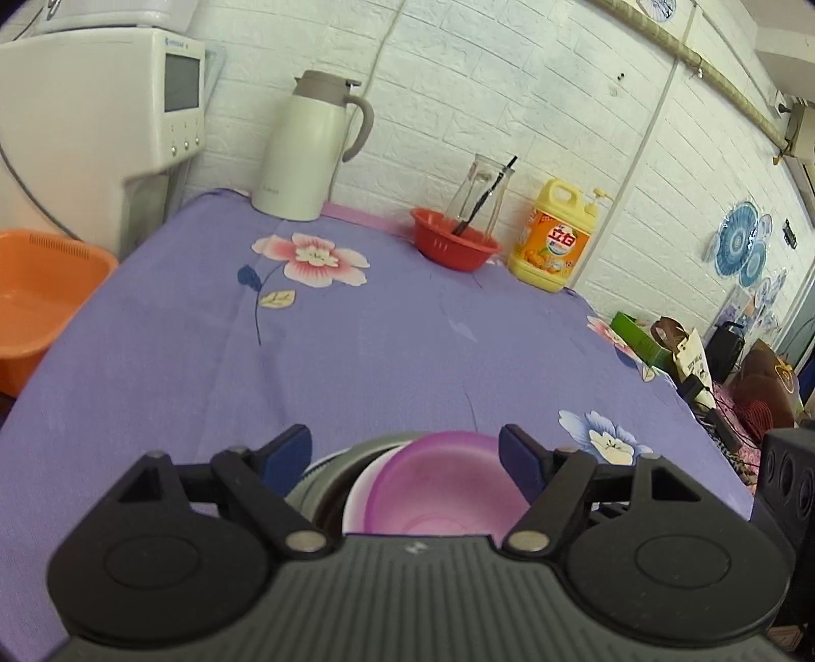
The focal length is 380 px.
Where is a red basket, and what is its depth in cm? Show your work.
Pixel: (468, 251)
Endpoints: (415, 225), (485, 261)
Size in the image = √((485 − 415)² + (261 − 225)²) = 79 px
Real size ≈ 13.8 cm
Distance = focal length × real size ÷ size in the image = 380 × 13.8 ÷ 79 = 66.4 cm
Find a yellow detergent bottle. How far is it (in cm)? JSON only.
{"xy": [550, 247], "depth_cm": 74.0}
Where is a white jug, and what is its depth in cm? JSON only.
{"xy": [304, 148], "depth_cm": 52.0}
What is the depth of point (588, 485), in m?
0.08
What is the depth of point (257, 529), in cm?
6.4
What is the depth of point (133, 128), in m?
0.34
